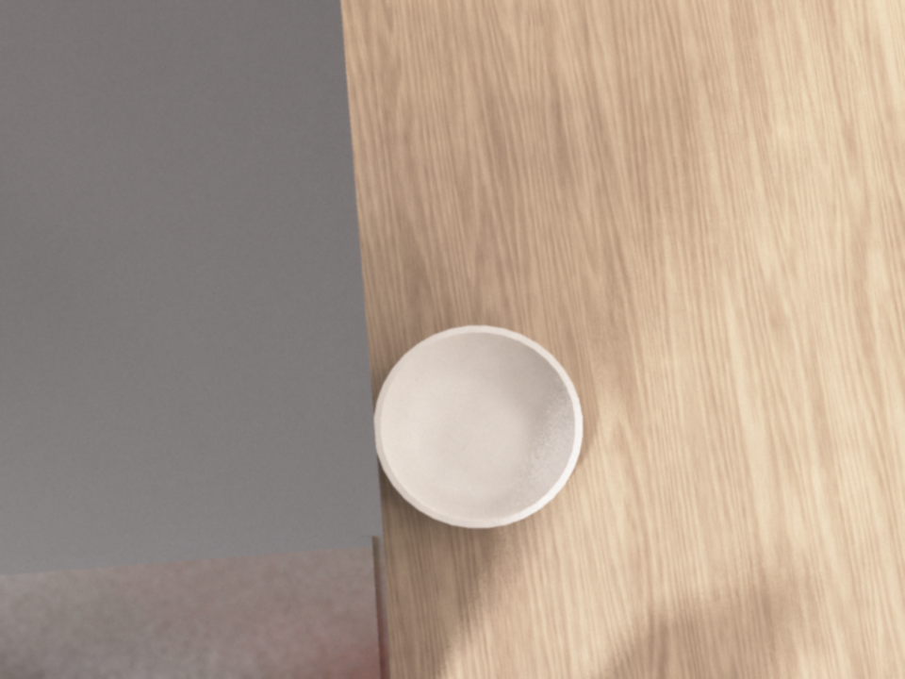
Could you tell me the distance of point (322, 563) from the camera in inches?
54.26

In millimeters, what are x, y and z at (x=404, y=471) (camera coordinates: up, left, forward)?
(-59, 21, 1830)

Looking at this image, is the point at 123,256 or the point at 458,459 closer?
the point at 123,256

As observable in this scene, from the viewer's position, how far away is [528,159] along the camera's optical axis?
74.18 inches

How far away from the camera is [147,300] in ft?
4.53

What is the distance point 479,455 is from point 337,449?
47.9 cm

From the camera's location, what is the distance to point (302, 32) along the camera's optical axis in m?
1.41

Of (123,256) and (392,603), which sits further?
(392,603)

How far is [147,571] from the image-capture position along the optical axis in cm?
136.7

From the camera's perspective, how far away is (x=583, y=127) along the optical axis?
6.195ft

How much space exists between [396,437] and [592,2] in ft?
0.76

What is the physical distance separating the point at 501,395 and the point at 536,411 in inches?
0.72

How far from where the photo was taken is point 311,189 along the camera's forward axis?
139.1 cm

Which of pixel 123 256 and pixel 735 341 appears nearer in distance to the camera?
pixel 123 256

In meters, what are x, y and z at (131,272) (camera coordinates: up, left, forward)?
(0.023, 0.109, 1.383)

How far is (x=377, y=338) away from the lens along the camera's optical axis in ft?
6.11

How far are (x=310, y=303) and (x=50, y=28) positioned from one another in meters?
0.13
